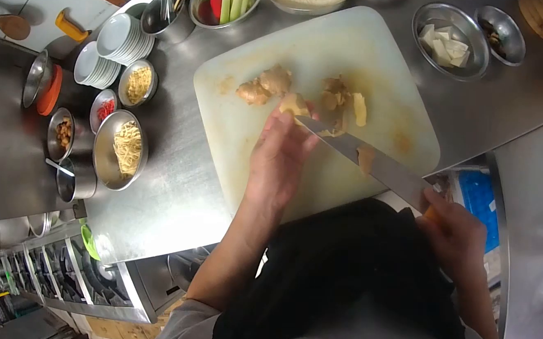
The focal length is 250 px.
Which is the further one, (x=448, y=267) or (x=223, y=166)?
(x=223, y=166)

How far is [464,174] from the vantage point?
0.574 m

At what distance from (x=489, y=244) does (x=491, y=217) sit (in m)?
0.102

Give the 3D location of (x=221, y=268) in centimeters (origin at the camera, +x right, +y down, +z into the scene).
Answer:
(-7.5, 14.6, 34.8)

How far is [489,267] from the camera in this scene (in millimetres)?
584

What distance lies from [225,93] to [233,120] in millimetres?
59

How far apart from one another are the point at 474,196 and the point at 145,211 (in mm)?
902

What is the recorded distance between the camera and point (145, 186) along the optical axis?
532 millimetres

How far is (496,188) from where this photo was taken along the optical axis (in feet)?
1.251

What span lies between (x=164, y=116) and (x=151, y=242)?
0.293 metres

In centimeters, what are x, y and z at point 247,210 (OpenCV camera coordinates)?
(-3.4, 5.6, 34.7)

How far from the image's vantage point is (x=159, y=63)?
1.740 feet

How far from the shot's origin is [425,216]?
296 millimetres

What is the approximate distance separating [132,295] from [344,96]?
879 mm

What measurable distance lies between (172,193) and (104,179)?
7.34 inches

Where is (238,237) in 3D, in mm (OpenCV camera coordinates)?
(-48, 97, 352)

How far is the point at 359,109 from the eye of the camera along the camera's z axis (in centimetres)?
38.8

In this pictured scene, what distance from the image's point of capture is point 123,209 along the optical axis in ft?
1.805

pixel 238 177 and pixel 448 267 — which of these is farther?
pixel 238 177

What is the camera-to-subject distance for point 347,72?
40.5 cm
